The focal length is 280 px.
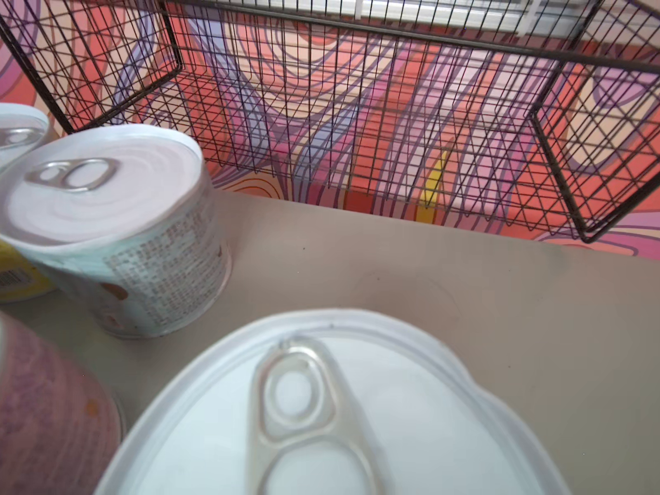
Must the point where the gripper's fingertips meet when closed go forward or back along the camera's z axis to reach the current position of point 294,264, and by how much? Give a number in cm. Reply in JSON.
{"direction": "forward", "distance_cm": 6.9}

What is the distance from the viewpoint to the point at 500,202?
0.38 metres

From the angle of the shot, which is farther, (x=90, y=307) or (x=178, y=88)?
(x=178, y=88)

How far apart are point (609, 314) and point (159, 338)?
232mm

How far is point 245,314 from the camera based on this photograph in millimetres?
141

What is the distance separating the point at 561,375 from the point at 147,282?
184 millimetres

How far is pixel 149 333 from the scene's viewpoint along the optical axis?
0.13m

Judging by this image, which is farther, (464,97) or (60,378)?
(464,97)

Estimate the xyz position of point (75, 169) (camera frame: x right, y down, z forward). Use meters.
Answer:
(-0.106, -0.031, 0.111)

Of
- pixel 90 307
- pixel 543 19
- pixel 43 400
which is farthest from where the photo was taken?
pixel 543 19

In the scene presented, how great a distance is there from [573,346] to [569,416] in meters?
0.04

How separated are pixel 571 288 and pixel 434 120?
23.0 cm

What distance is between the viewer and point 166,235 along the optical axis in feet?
0.33

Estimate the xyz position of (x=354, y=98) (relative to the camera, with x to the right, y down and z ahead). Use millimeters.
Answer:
(27, -165, 328)

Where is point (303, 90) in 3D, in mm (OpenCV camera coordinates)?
(-33, -177, 333)

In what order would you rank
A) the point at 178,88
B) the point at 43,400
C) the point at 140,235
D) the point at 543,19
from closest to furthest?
the point at 43,400, the point at 140,235, the point at 543,19, the point at 178,88

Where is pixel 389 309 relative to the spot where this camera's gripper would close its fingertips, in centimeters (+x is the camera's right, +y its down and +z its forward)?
(3.5, -2.0, 5.3)

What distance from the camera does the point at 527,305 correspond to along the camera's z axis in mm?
154

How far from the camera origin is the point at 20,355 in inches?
2.67

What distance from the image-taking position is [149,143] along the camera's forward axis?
0.13 m

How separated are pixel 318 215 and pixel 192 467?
139 millimetres

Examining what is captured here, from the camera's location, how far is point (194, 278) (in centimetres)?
12.4

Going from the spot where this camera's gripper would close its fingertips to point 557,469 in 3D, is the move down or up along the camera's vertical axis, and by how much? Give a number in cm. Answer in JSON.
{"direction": "down", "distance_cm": 2.7}

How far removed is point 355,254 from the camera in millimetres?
171

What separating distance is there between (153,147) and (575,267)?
0.24m

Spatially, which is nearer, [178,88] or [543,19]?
[543,19]

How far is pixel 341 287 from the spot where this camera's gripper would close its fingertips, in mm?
68
